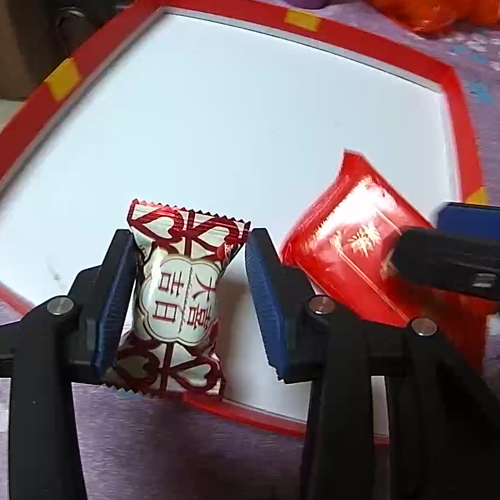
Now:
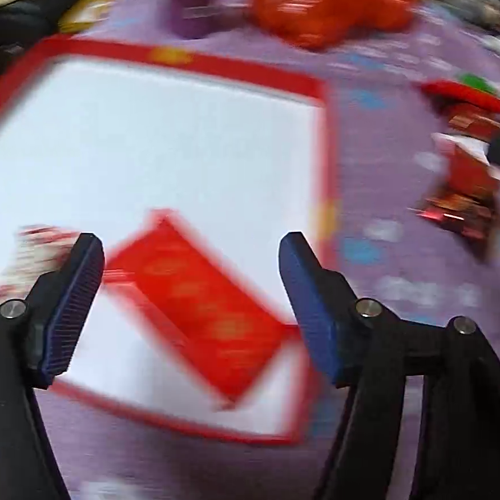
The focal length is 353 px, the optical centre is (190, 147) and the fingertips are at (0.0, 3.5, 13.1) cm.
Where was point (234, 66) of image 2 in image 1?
[367, 40]
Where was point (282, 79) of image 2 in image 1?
[414, 60]
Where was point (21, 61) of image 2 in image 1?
[126, 8]
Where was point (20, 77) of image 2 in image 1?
[127, 28]
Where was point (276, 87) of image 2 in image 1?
[406, 67]
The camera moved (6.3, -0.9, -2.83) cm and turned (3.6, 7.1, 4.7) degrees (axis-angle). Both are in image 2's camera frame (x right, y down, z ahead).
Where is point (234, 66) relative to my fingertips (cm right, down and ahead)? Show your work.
Same point in image 1: (367, 40)
Lens distortion: too large to triangulate
Estimated depth ≈ 28.9 cm
Right of the camera ≈ 3.7 cm
Down from the camera ≈ -6.8 cm
From the fingertips = (right, down, depth) - fingertips = (3.7, -6.8, 28.9) - (0.0, 3.5, 13.1) = (3.7, -10.3, 15.8) cm
Is that point where the fingertips would close? no
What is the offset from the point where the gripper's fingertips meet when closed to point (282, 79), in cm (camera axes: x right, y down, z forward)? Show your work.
Same point in image 1: (414, 60)
Lens distortion: too large to triangulate
Estimated depth ≈ 28.3 cm
Right of the camera ≈ 7.6 cm
Down from the camera ≈ -5.6 cm
From the fingertips = (right, down, depth) - fingertips = (7.6, -5.6, 28.3) - (0.0, 3.5, 13.1) = (7.6, -9.1, 15.2) cm
Is that point where the fingertips would close? no
